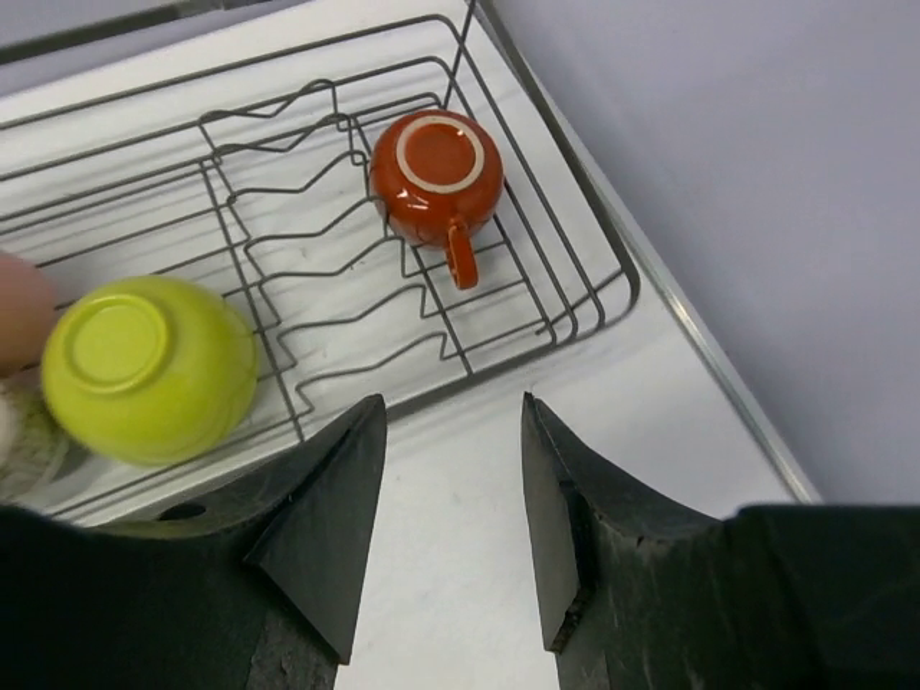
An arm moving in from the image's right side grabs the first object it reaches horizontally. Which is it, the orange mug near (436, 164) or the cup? The orange mug
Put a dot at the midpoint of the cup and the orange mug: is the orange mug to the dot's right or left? Right
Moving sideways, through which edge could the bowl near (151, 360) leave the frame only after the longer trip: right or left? Right
